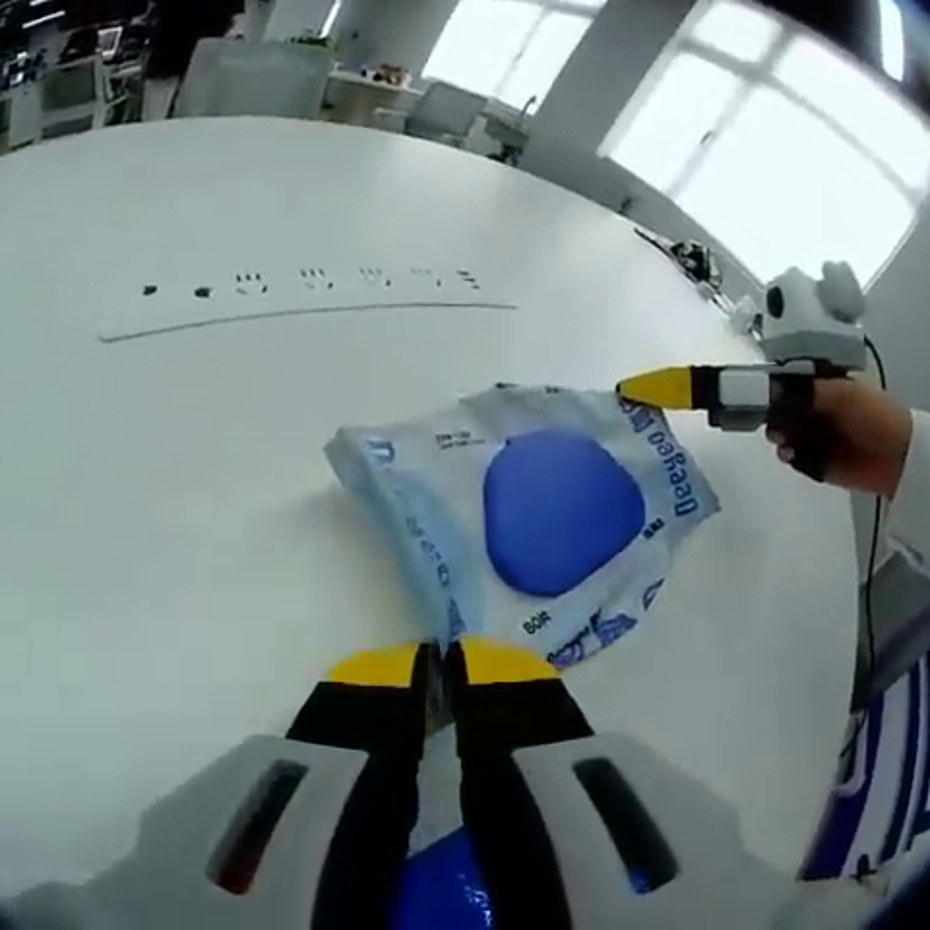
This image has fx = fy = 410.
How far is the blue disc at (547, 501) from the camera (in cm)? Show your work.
Physical size: about 7.1 cm
Edges: (505, 445), (597, 568)
Size in the image = sqrt((597 - 505)^2 + (568 - 445)^2) = 154 px
Distance from the camera = focal length * physical size / size in the image = 410 * 7.1 / 154 = 18.9 cm
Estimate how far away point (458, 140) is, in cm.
200.2
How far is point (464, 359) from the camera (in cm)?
23.7
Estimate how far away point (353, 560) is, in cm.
14.3
